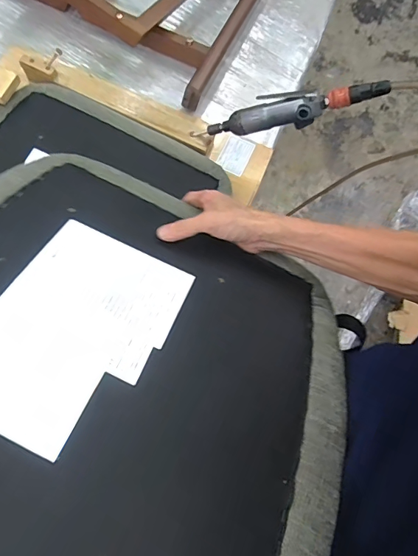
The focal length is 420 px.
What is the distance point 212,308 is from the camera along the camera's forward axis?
0.45 m

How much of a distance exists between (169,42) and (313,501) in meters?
0.73

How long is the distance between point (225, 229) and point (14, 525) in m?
0.32

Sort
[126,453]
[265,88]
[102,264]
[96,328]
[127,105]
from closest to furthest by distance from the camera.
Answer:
[126,453], [96,328], [102,264], [127,105], [265,88]

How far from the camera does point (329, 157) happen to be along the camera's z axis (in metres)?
1.62

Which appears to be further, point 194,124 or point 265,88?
point 265,88

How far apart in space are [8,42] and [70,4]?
5.51 inches

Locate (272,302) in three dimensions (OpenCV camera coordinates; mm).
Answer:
(68, 24, 481)

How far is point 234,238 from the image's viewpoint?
1.556 feet

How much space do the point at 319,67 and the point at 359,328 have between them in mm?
1550

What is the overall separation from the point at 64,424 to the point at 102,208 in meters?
0.25

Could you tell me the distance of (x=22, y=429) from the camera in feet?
1.10

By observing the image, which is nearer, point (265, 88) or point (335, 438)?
point (335, 438)

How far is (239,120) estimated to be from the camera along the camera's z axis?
61.3 centimetres

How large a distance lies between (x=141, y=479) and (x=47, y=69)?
0.62m

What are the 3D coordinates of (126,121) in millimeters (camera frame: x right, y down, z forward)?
(-139, -265, 660)

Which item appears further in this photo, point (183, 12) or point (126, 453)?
point (183, 12)

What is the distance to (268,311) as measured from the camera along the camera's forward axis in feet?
1.54

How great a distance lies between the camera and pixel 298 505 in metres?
0.36

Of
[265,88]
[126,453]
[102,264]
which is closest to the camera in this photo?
[126,453]

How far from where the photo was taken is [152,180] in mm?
666

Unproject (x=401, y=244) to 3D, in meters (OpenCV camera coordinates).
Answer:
(0.191, -0.038, 0.437)

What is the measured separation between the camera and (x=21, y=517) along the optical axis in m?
0.31
